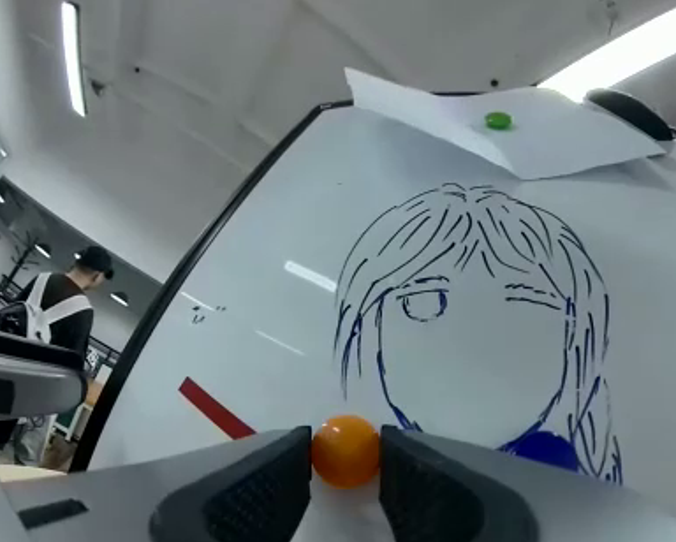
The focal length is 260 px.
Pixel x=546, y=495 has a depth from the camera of 3.9 cm.
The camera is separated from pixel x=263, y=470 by 6.6 cm.
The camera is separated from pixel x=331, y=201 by 21.7 cm.
